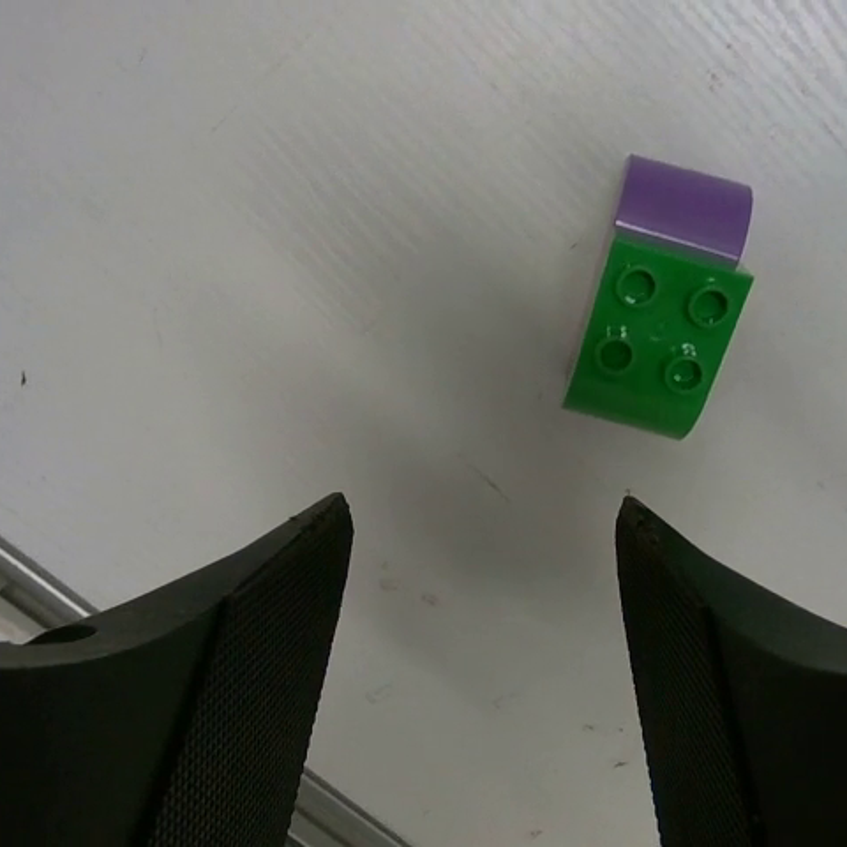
**Question:** From the middle of the image, which direction, left or right, should a sideways sweep go so that it meets the smaller green brick at <664, 316> on its way to the border?
**Answer:** right

**Question:** Rotate the picture 90 degrees anticlockwise: which edge, bottom or top, is the purple brick at <673, 203> now closer to?
**Answer:** top

**Question:** Which direction, right or left, would the purple brick at <673, 203> travel in this view if relocated farther from the gripper on the same side?
**Answer:** right

